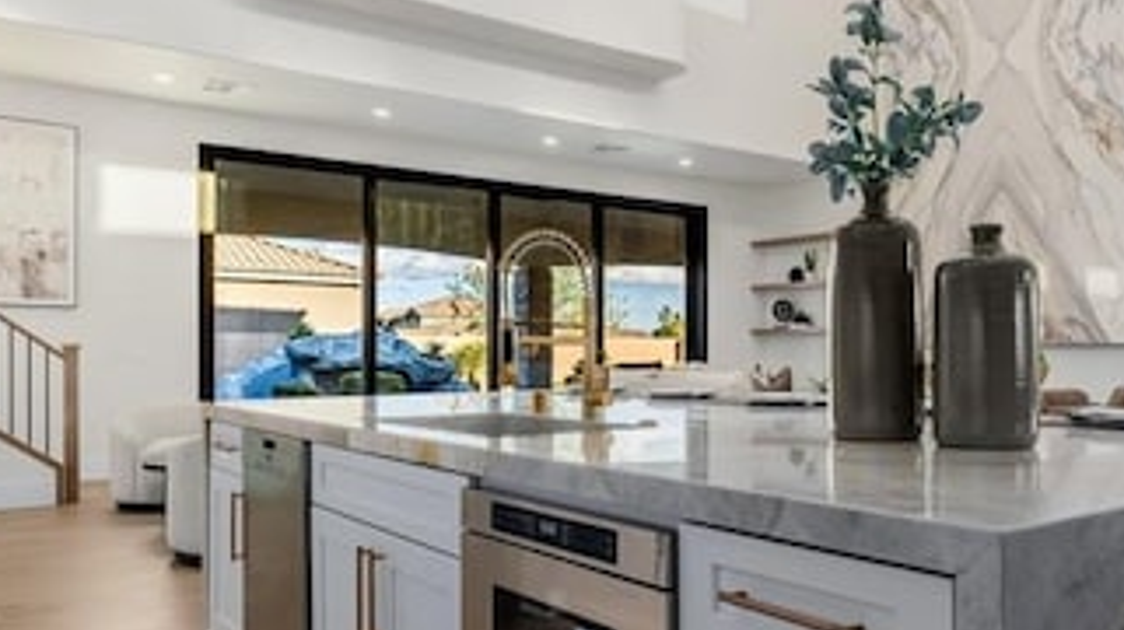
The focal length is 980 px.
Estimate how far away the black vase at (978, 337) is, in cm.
144.4
